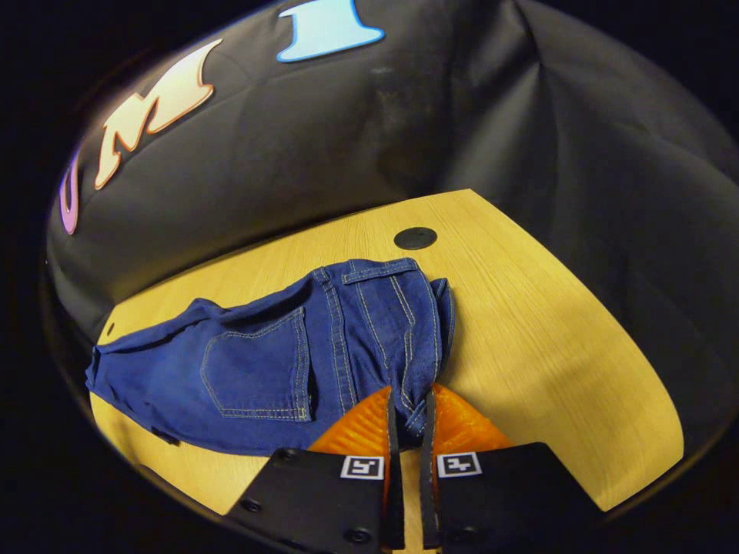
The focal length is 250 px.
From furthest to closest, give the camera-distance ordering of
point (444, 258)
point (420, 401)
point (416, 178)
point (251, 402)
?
point (416, 178) → point (444, 258) → point (251, 402) → point (420, 401)

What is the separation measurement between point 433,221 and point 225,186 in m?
0.371

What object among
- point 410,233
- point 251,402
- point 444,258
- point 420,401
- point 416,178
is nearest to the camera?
point 420,401

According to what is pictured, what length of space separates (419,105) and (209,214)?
0.435 meters

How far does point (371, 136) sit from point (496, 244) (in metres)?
0.283

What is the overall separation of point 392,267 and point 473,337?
0.106m

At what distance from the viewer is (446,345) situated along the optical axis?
0.535 ft

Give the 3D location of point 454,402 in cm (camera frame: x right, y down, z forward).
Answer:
(4.2, 7.5, 10.9)

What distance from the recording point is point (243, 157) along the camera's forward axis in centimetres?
33.4

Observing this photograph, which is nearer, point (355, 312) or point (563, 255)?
point (355, 312)

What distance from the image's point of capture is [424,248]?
31.4 cm

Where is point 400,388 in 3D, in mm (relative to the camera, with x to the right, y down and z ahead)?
(16, 75, 132)

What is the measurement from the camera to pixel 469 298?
22.7 cm

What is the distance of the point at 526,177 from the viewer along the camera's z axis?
41.9cm

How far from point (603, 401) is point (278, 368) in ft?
0.882

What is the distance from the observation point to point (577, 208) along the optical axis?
398 mm

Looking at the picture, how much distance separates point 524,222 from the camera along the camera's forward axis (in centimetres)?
49.0

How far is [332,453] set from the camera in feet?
0.218

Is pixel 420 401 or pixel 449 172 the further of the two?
pixel 449 172

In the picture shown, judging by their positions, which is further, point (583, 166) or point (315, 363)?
point (583, 166)

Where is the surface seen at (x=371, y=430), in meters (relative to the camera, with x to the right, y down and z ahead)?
(-0.002, 0.076, 0.090)

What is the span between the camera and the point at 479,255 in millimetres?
277

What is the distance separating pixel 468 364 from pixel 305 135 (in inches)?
16.54
